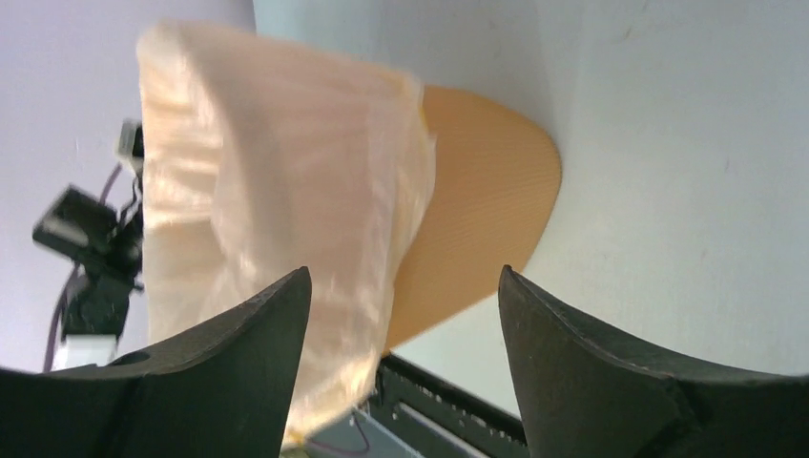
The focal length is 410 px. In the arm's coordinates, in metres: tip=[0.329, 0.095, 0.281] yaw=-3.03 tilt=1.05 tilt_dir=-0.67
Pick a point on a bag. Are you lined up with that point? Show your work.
Bag: at (266, 191)
Spot straight below the gripper: (674, 200)
Error right in the picture ≈ -0.085 m
Error up in the picture ≈ 0.023 m
Picture right, in the arm's axes = (cos(yaw), sin(yaw)) = (cos(-3.03), sin(-3.03)) = (-0.994, -0.111)
Picture up, in the arm's axes = (-sin(yaw), cos(yaw)) = (0.111, -0.994)
Move = error right × picture right + error up × picture up = -0.085 × (-0.994, -0.111) + 0.023 × (0.111, -0.994) = (0.087, -0.013) m
Goal = tip + move = (0.329, 0.095) + (0.087, -0.013) = (0.416, 0.082) m
Length of the move = √(0.087² + (-0.013)²) = 0.088 m
Lined up (within 0.02 m)? 0.088 ≥ 0.02, so no
